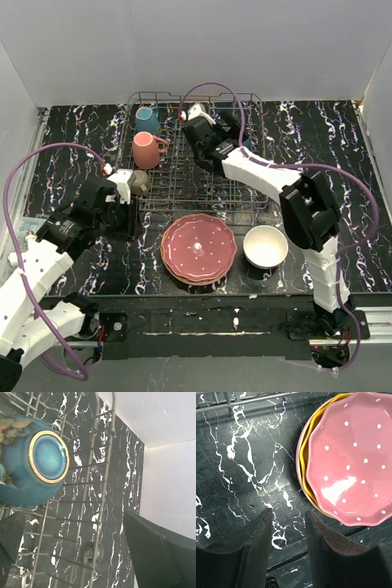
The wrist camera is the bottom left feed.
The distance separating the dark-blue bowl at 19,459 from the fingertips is 83 millimeters.
